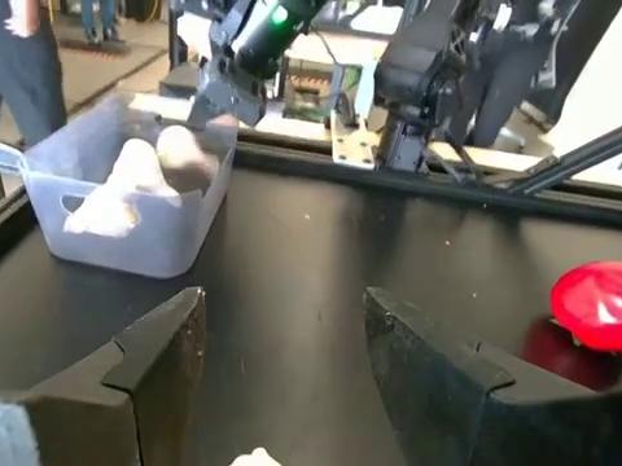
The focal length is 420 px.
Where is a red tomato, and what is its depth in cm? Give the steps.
Position in the image: (605, 297)
Edge pixels: (606, 262), (606, 350)
Size in the image = 350 - 262 = 88 px
Real size ≈ 6.3 cm
Distance from the camera = focal length · real size / size in the image = 420 · 6.3 / 88 = 30.1 cm
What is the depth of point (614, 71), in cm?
265.0
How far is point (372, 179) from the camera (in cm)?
49.8
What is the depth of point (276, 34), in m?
0.333
